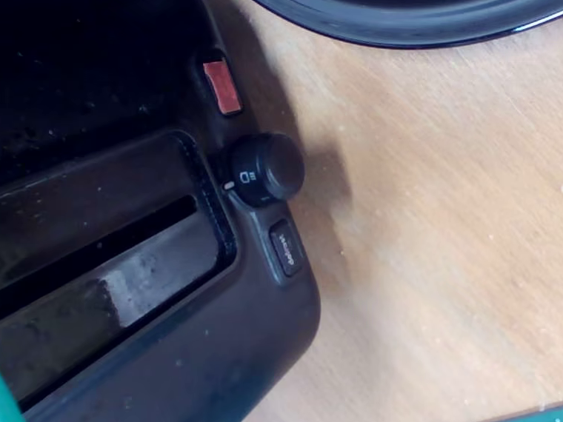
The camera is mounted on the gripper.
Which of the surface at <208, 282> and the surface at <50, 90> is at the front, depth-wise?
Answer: the surface at <50, 90>
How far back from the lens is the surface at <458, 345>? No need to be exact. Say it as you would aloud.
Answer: thirty-one centimetres
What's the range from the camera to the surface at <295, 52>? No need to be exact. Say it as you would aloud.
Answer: thirty-one centimetres
